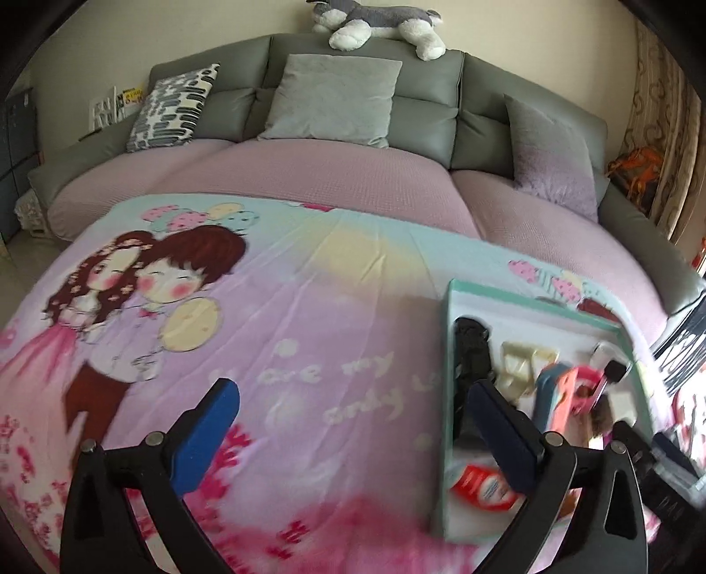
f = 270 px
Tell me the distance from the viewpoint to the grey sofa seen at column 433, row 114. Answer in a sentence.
The camera's distance to the grey sofa seen at column 433, row 114 comes out to 76.0 cm.
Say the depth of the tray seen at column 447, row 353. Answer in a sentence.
From the viewpoint of this photo, the tray seen at column 447, row 353 is 20.4 cm away.
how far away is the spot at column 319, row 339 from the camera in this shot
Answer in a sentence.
The spot at column 319, row 339 appears at a camera distance of 23.4 cm.
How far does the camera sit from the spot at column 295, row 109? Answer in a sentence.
The scene depth at the spot at column 295, row 109 is 66.7 cm.
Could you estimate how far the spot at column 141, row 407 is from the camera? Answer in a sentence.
The scene depth at the spot at column 141, row 407 is 16.0 cm.
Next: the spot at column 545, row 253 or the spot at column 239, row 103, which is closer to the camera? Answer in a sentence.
When the spot at column 545, row 253 and the spot at column 239, row 103 are compared by distance to the camera, the closer is the spot at column 545, row 253.
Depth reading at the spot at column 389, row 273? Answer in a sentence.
The range from the camera to the spot at column 389, row 273 is 30.1 cm.
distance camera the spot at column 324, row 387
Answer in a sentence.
The picture puts the spot at column 324, row 387 at a depth of 20.4 cm.
